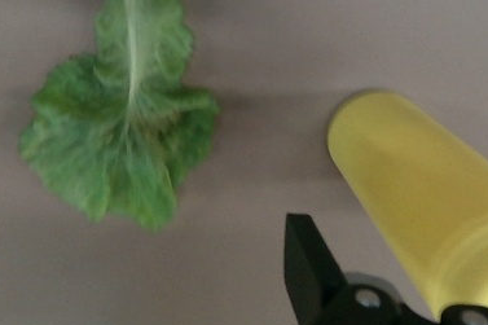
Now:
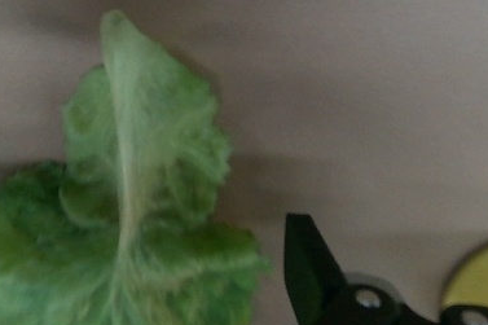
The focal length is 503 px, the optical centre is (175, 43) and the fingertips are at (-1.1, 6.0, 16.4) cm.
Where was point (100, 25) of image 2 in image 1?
out of view
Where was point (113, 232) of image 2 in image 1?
[125, 90]
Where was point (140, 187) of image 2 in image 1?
[140, 58]
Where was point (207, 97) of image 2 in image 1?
[177, 5]
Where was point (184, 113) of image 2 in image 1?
[164, 14]
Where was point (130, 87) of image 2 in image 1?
out of view
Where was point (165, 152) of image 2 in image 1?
[154, 37]
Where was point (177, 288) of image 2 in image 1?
[165, 128]
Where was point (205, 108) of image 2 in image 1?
[176, 12]
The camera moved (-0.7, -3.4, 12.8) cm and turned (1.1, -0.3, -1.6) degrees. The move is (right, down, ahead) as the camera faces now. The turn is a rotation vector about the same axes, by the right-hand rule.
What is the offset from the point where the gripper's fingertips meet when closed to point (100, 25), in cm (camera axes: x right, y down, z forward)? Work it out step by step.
Match in image 1: out of view, so can't triangulate
Depth by eye: about 17.7 cm
Right of the camera = (x - centre x) * depth / focal length = (100 - 175) * 17.7 / 503 = -2.6 cm
Down from the camera = (y - centre y) * depth / focal length = (25 - 43) * 17.7 / 503 = -0.6 cm
From the fingertips = (right, down, depth) - fingertips = (-2.6, -0.6, 17.7) - (-1.1, 6.0, 16.4) = (-1.5, -6.6, 1.3) cm
Is that point where the fingertips would close? no
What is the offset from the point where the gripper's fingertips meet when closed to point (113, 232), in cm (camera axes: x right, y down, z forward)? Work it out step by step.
Match in image 1: (125, 90)
Lens distortion: small
Corrected for the turn = (125, 90) rotated by (-1.1, 0.3, 1.6) degrees = (126, 98)
Shift in y = 98 - 232 = -134 px
Pixels from centre = 98 - 43 = 55 px
Depth = (focal length * move down - pixels from centre * move ahead) / shift = (503 * (-3.4) - 55 * 12.8) / (-134) = (-1710.2 - 704) / (-134) = -2414.2 / (-134) = 18.0 cm
Right of the camera = (x - centre x) * depth / focal length = (113 - 175) * 18.0 / 503 = -2.2 cm
Down from the camera = (y - centre y) * depth / focal length = (232 - 43) * 18.0 / 503 = 6.8 cm
From the fingertips = (right, down, depth) - fingertips = (-2.2, 6.8, 18.0) - (-1.1, 6.0, 16.4) = (-1.1, 0.8, 1.6) cm
Is that point where the fingertips would close? no
